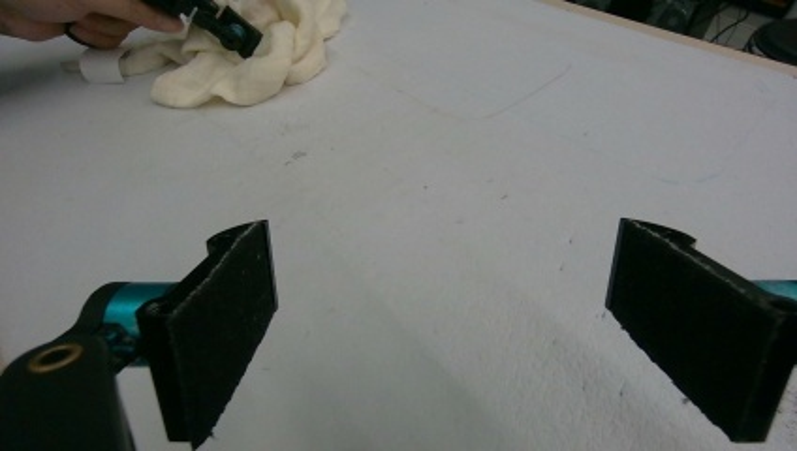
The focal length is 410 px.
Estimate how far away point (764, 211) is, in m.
0.22
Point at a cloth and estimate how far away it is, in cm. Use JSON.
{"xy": [297, 23], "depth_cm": 33.4}
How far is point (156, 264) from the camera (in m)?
0.20
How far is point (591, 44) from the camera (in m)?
0.36
